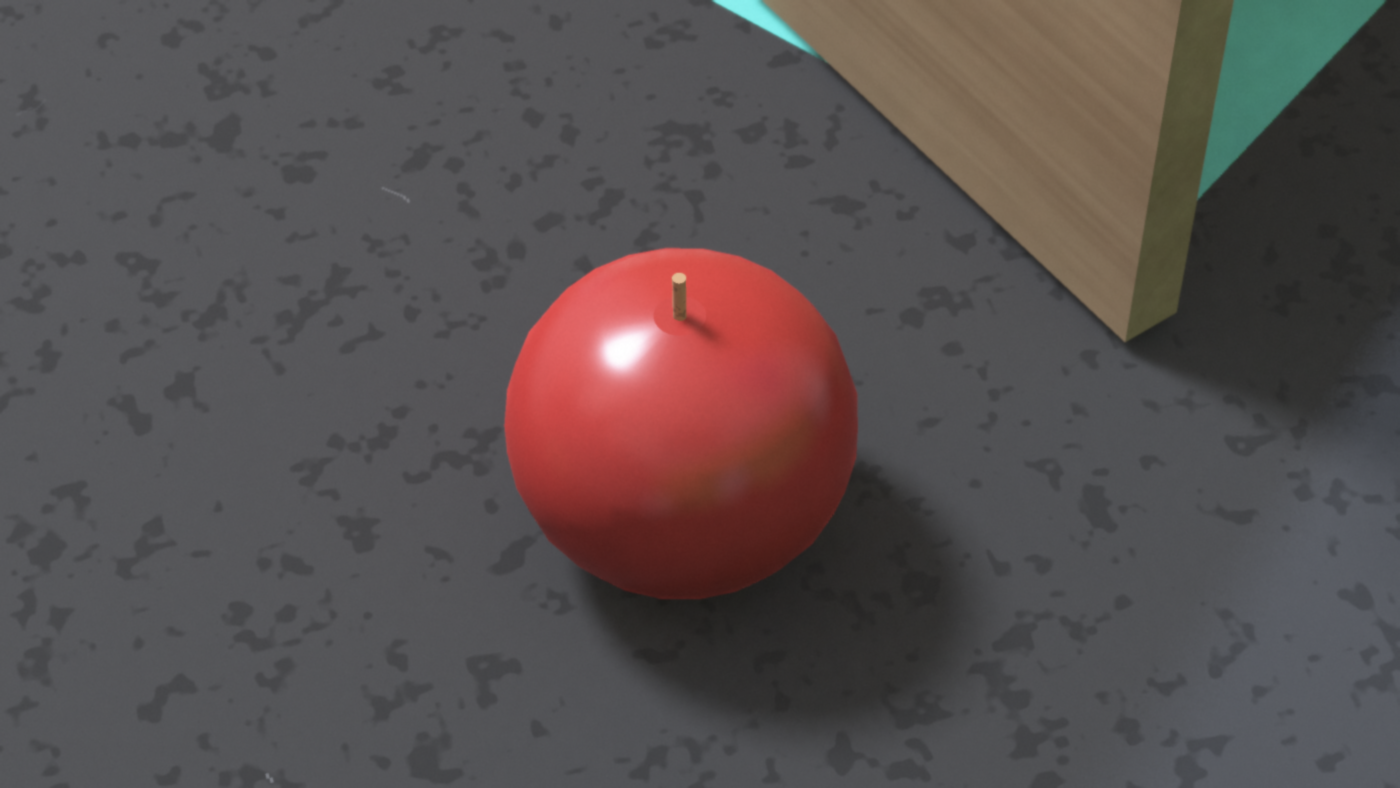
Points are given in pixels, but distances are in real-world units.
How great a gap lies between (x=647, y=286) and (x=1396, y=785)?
16.5 centimetres

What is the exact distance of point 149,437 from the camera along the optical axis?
1.886 ft

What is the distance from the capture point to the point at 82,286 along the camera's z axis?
0.60m

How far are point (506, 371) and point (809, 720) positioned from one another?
105 mm

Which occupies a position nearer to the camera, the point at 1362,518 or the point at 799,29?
the point at 1362,518

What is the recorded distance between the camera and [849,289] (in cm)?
59.9

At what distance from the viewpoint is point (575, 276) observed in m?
0.60

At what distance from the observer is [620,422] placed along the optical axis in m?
0.51

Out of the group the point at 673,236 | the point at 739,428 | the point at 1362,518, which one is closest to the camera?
the point at 739,428

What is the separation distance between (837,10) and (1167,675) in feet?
0.57

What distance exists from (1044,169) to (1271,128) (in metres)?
0.07

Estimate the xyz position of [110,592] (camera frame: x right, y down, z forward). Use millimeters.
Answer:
(-114, 38, 550)

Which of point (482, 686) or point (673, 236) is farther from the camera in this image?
point (673, 236)

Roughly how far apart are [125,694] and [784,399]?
13.8 centimetres

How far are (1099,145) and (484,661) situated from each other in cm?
15.7

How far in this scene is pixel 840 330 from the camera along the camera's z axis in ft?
1.94

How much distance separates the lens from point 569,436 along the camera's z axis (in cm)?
51.0

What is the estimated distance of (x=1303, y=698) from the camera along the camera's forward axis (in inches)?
20.97

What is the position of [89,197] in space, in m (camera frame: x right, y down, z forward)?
(-0.133, -0.043, 0.618)

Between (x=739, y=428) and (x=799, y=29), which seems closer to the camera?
(x=739, y=428)

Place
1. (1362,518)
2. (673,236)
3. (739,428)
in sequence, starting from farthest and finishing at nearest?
(673,236), (1362,518), (739,428)

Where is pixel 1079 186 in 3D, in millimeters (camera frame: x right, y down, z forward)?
(76, -42, 572)

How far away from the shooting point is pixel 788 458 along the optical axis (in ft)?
1.68
